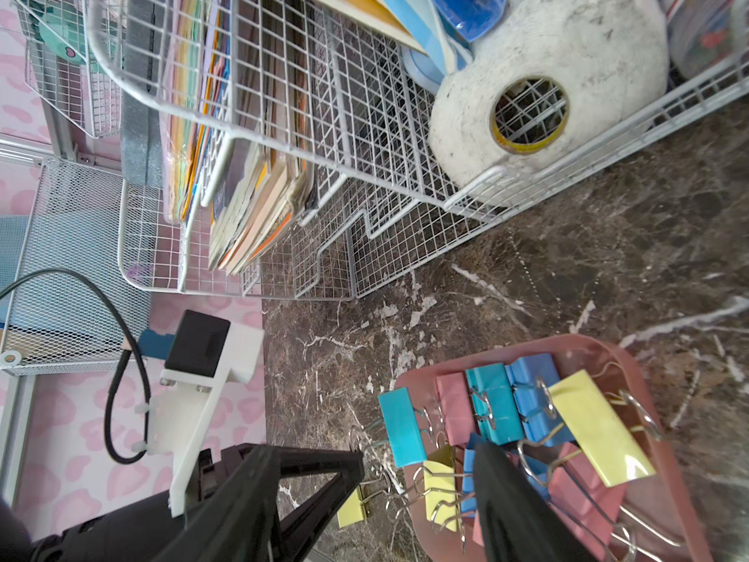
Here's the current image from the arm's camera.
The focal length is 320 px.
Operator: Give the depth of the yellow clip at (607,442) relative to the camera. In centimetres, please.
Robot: approx. 16 cm
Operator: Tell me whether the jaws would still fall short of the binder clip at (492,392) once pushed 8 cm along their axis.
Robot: yes
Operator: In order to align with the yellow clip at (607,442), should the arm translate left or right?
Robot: right
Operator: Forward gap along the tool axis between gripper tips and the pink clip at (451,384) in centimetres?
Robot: approx. 14 cm
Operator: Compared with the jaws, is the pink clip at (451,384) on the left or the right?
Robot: right
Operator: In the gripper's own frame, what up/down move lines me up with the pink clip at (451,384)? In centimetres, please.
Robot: 10 cm down
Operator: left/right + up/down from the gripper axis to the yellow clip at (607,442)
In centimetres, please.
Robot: 12 cm right, 5 cm down
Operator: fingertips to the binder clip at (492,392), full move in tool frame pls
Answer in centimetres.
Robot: 9 cm right, 8 cm down, 11 cm forward
